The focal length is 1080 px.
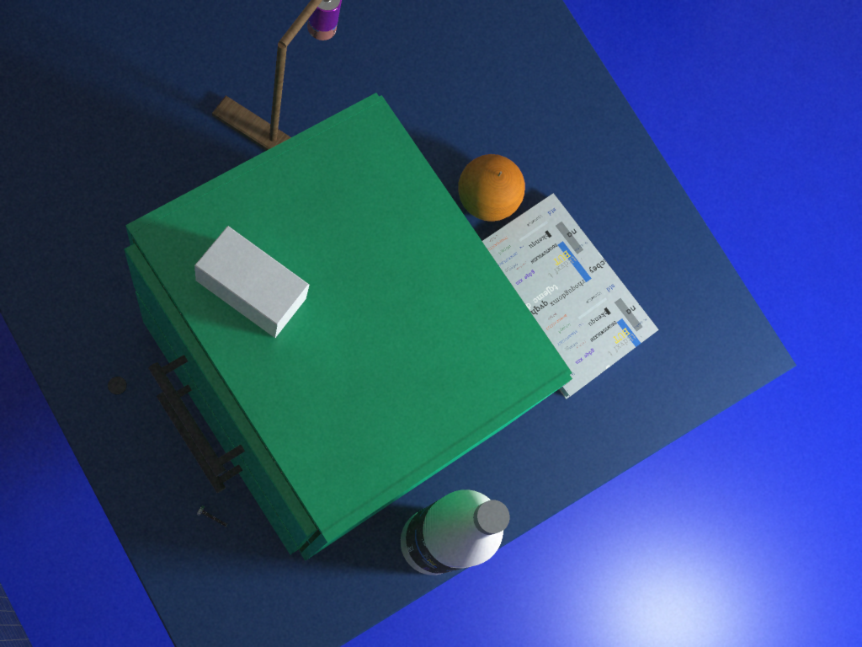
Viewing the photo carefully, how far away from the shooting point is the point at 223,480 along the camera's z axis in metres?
1.162

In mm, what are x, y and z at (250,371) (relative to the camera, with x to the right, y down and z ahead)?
(-166, 44, 991)

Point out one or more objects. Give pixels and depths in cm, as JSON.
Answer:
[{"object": "block", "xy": [251, 281], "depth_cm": 96.6}, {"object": "book", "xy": [569, 291], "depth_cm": 135.9}]

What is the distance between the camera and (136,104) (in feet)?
4.391

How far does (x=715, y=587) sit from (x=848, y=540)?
0.941ft

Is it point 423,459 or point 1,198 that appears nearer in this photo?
point 423,459

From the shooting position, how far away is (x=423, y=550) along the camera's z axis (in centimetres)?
113.0

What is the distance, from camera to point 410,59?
1425 mm

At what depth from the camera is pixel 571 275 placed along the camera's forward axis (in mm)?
1365

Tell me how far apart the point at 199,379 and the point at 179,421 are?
131 mm

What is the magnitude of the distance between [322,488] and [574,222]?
570 millimetres

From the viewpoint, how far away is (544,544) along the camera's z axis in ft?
6.303

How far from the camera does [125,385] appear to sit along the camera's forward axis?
4.077ft

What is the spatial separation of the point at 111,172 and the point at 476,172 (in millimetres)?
443

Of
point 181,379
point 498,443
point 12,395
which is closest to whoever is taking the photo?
point 181,379

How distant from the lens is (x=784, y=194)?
2.205 metres

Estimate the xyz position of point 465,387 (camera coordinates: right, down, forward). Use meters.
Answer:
(0.032, 0.061, 1.024)

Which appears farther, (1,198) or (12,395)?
(12,395)
